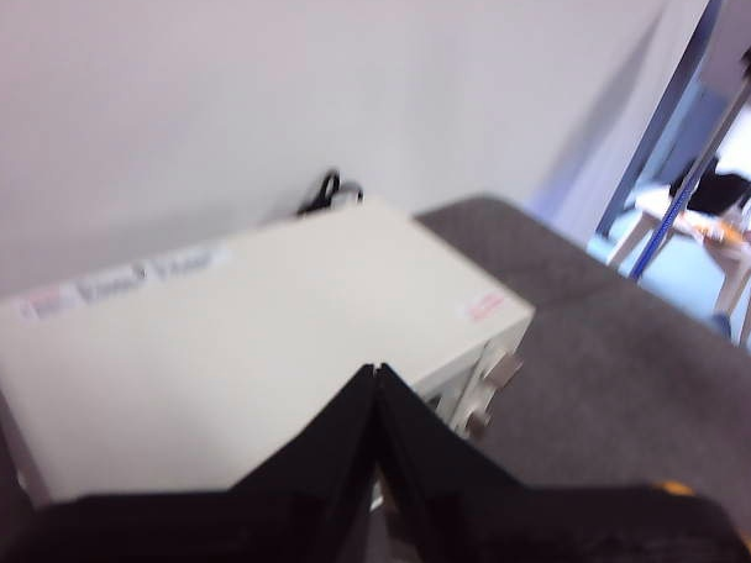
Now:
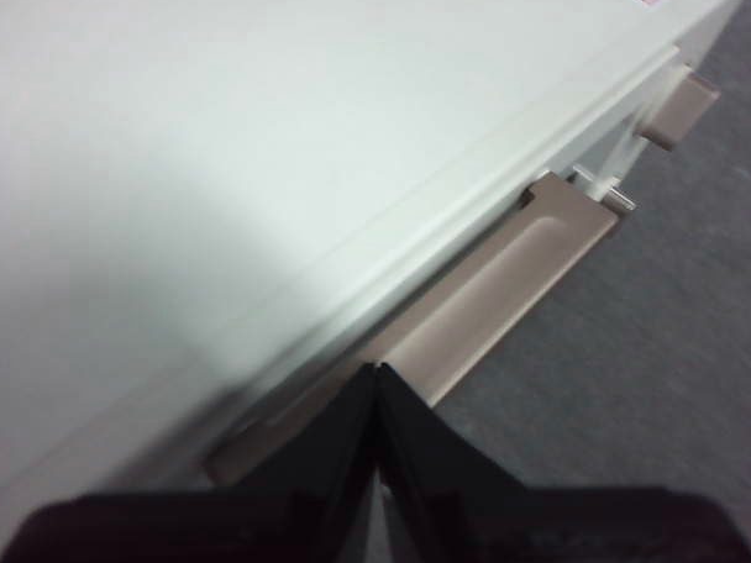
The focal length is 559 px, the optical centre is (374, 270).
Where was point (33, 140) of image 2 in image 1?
[199, 361]
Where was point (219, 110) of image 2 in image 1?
[278, 357]
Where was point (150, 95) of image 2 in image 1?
[249, 347]
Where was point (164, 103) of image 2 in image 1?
[256, 351]
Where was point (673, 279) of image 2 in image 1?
[529, 483]
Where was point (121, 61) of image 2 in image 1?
[238, 329]
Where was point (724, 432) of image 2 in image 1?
out of view
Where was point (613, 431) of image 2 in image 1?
out of view
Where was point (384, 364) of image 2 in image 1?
on the gripper
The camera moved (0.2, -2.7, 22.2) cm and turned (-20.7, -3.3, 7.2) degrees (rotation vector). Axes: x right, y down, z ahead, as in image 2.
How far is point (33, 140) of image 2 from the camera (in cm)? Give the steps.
Match in image 1: (199, 361)
Lens distortion: small
Without the rotation = (199, 361) rotated by (20.7, 3.3, -7.2) degrees = (234, 177)
Shift in x = 234 - 33 = 201 px
Pixels from centre = 234 - 374 = -140 px
Depth = (focal length * move right - pixels from centre * move ahead) / shift = (559 * 0.2 - (-140) * 22.2) / 201 = (111.8 - (-3108)) / 201 = 3219.8 / 201 = 16.0 cm
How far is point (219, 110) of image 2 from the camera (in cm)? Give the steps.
Match in image 1: (278, 357)
Lens distortion: small
Without the rotation = (278, 357) rotated by (20.7, 3.3, -7.2) degrees = (309, 163)
Shift in x = 309 - 219 = 90 px
Pixels from centre = 309 - 374 = -65 px
Depth = (focal length * move right - pixels from centre * move ahead) / shift = (559 * 0.2 - (-65) * 22.2) / 90 = (111.8 - (-1443)) / 90 = 1554.8 / 90 = 17.3 cm
